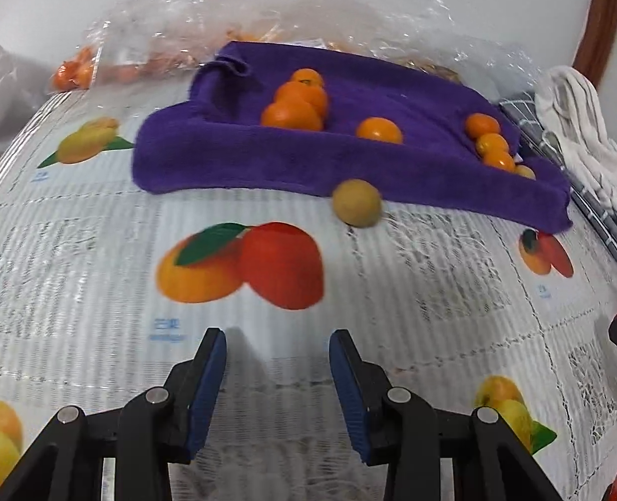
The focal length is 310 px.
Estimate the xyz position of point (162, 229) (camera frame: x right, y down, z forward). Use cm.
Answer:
(-7.9, -1.2, 15.3)

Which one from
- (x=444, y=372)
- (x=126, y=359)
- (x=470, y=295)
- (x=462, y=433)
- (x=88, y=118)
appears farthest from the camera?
(x=88, y=118)

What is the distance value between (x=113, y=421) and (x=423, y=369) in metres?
0.13

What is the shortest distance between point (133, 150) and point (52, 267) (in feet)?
0.28

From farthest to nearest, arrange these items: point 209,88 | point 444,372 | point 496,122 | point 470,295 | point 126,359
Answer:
point 496,122
point 209,88
point 470,295
point 444,372
point 126,359

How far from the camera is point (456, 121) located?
30.2 centimetres

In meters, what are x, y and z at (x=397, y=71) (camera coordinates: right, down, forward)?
(0.112, -0.214, 0.314)

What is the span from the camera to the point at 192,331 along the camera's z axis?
0.401 ft

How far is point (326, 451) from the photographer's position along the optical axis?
0.10 metres

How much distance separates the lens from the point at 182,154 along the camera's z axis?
0.16 meters

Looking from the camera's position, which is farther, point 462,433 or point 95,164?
point 95,164

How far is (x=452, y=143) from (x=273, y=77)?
0.20 metres

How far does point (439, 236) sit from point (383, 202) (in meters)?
0.04

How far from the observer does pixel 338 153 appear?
17.1 cm

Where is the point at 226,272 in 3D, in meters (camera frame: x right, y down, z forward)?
(-0.039, 0.011, 0.144)

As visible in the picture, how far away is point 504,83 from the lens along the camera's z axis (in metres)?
0.36

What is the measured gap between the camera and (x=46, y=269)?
0.398 ft

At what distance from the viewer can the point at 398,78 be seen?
31.7 cm

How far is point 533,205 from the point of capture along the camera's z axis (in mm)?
212

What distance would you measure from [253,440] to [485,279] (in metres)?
0.16

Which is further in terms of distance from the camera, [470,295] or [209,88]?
[209,88]

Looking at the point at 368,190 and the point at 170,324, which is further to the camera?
the point at 368,190

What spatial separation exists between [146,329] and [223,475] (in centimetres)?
7.0
